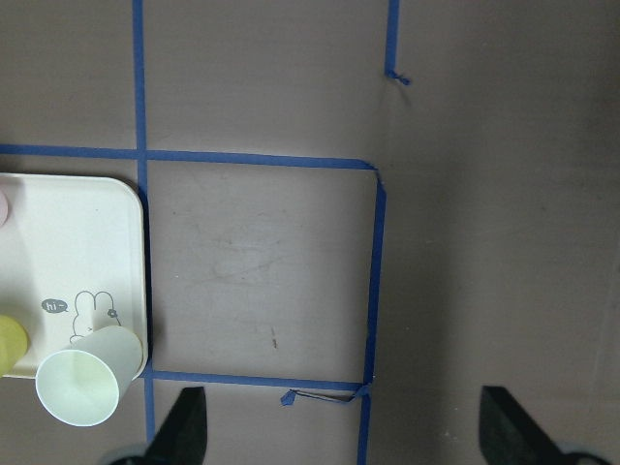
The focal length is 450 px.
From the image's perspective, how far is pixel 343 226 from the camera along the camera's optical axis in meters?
0.455

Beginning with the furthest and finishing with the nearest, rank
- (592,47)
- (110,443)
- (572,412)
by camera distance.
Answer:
(110,443) > (572,412) > (592,47)

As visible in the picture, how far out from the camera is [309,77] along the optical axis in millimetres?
429

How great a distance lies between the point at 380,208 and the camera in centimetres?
45.0

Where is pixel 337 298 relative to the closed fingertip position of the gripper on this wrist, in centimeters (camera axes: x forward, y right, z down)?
(31.0, 1.4, 1.0)

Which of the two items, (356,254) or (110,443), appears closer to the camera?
(356,254)

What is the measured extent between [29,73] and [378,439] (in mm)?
525

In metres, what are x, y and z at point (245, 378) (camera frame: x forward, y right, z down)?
(0.492, -0.073, 0.158)

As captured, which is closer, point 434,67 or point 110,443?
point 434,67

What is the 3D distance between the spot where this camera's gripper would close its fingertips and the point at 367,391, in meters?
0.350

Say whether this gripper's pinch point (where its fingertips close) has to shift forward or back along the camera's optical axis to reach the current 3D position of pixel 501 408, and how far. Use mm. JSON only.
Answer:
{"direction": "back", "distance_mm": 31}

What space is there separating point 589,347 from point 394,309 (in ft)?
0.683

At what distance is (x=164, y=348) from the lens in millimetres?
490

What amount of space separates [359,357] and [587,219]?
0.882 ft

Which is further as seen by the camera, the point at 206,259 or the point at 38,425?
the point at 38,425

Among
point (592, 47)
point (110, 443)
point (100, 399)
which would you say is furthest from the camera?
point (110, 443)

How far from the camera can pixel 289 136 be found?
44.0 centimetres

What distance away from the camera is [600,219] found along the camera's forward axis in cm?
44.4

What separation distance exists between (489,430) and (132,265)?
16.26 inches

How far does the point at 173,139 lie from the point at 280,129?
10.7 cm

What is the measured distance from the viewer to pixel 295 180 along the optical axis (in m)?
0.448

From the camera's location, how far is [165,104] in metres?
0.439

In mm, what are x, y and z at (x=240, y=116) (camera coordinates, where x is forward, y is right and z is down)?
(438, -70, -115)

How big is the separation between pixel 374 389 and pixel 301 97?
0.316 meters

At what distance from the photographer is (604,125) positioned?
1.399 ft

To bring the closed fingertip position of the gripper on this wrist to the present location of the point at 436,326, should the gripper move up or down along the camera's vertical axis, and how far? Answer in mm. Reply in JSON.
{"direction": "down", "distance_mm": 40}

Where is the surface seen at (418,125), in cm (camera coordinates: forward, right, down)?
(43.3, 10.2, -10.5)
